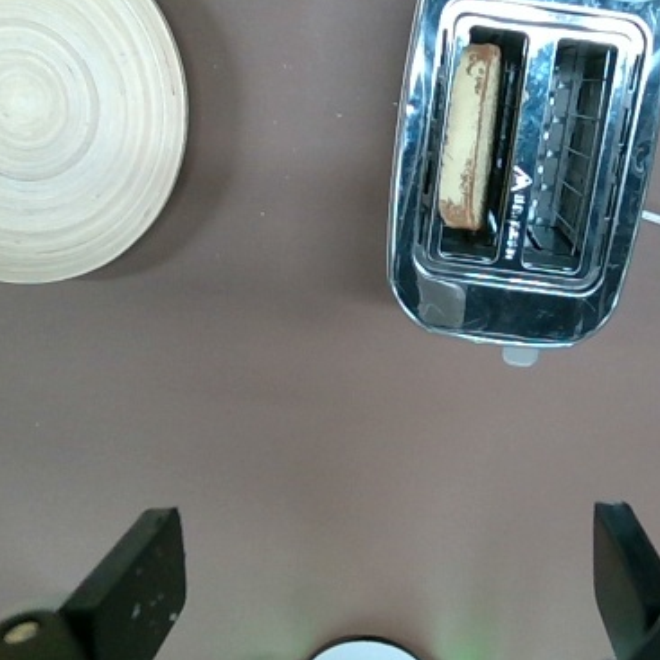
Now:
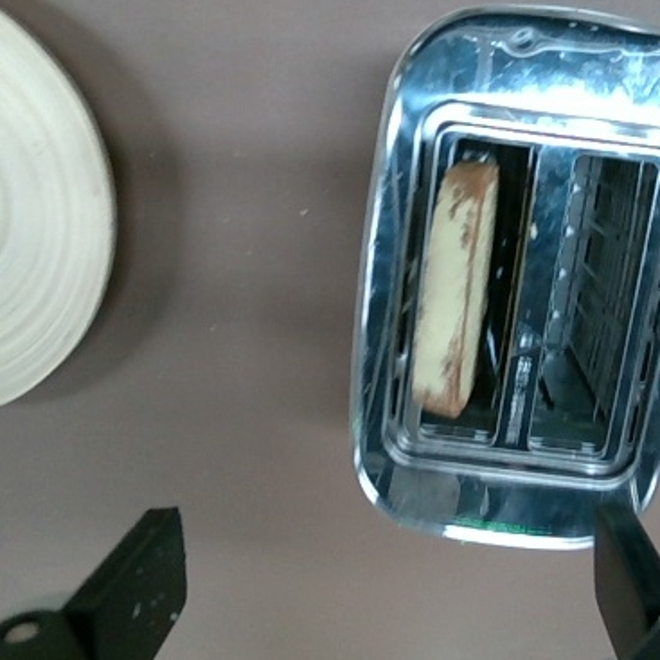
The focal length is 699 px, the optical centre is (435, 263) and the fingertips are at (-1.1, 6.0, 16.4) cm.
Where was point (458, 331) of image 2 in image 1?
[472, 153]
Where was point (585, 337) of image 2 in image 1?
[569, 208]
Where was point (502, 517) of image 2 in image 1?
[501, 322]
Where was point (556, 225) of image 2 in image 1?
[543, 91]
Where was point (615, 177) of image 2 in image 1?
[593, 75]
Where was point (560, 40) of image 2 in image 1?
out of view
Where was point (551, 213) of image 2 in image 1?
[539, 82]
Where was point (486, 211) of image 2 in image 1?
[492, 74]
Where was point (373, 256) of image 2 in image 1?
[406, 112]
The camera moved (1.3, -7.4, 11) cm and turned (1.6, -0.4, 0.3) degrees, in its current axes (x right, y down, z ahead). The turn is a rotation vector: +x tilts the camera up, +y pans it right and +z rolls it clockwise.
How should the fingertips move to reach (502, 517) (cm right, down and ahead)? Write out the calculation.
Match in image 1: (501, 322)
Lens distortion: small
Without the rotation = (501, 322) rotated by (-1.6, 0.4, -0.3) degrees = (506, 341)
Parallax in y = 341 - 517 = -176 px
Pixels from centre = 341 - 263 = 78 px
Depth = (focal length * move down - pixels from centre * move ahead) / parallax = (699 * (-7.4) - 78 * 11) / (-176) = (-5172.6 - 858) / (-176) = -6030.6 / (-176) = 34.3 cm
Right of the camera = (x - centre x) * depth / focal length = (502 - 435) * 34.3 / 699 = 3.3 cm
Down from the camera = (y - centre y) * depth / focal length = (517 - 263) * 34.3 / 699 = 12.5 cm
Offset = (right, down, depth) - fingertips = (3.3, 12.5, 34.3) - (-1.1, 6.0, 16.4) = (4.4, 6.5, 17.9) cm
Between the fingers? no
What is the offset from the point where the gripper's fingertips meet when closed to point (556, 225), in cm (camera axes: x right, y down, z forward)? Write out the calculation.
Match in image 1: (543, 91)
Lens distortion: small
Without the rotation = (543, 91) rotated by (-1.6, 0.4, -0.3) degrees = (546, 111)
Parallax in y = 111 - 225 = -114 px
Pixels from centre = 111 - 263 = -152 px
Depth = (focal length * move down - pixels from centre * move ahead) / parallax = (699 * (-7.4) - (-152) * 11) / (-114) = (-5172.6 - (-1672)) / (-114) = -3500.6 / (-114) = 30.7 cm
Right of the camera = (x - centre x) * depth / focal length = (556 - 435) * 30.7 / 699 = 5.3 cm
Down from the camera = (y - centre y) * depth / focal length = (225 - 263) * 30.7 / 699 = -1.7 cm
Offset = (right, down, depth) - fingertips = (5.3, -1.7, 30.7) - (-1.1, 6.0, 16.4) = (6.4, -7.7, 14.3) cm
Between the fingers? no
